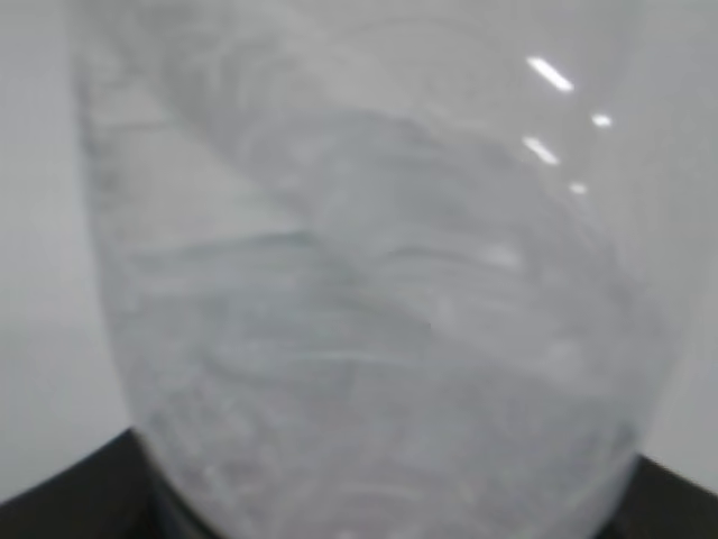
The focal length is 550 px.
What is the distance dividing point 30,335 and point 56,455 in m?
0.08

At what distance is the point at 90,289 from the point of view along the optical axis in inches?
16.14

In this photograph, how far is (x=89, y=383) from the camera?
354 millimetres

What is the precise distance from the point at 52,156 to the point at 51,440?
0.24 metres

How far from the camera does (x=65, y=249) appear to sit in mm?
419

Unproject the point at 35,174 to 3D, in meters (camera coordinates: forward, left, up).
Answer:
(0.440, 0.259, 0.059)

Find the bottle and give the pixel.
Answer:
(370, 191)

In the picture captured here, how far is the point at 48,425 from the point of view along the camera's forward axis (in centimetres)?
31.8

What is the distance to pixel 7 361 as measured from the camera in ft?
1.08

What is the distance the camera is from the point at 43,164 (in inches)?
17.49

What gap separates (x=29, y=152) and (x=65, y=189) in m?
0.04

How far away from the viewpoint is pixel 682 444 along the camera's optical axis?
29.2 cm

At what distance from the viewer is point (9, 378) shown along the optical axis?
32.2 cm

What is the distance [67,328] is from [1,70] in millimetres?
226

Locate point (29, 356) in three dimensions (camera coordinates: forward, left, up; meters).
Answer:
(0.341, 0.204, -0.066)
